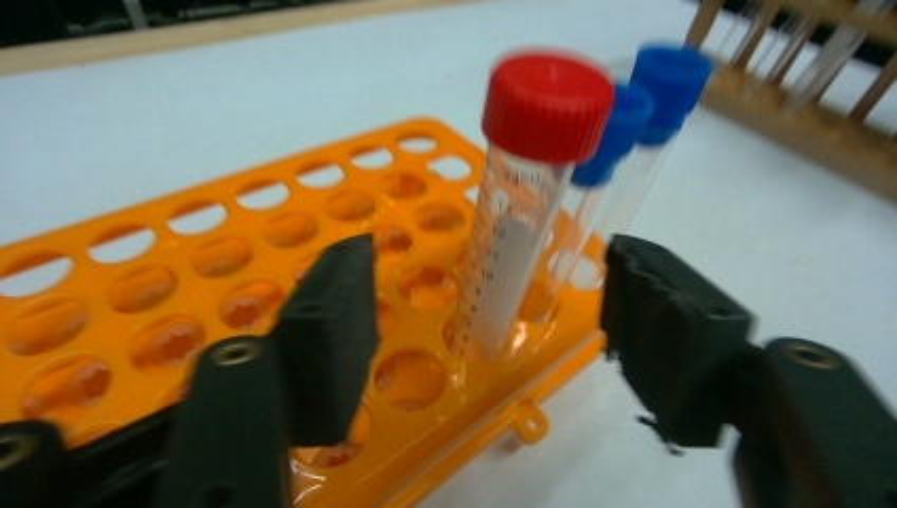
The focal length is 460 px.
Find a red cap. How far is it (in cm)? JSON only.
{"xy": [548, 100], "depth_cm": 7.0}
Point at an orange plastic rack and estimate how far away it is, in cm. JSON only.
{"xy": [163, 278], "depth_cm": 13.7}
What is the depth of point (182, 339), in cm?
12.6
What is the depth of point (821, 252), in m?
0.24
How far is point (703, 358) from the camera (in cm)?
7.0
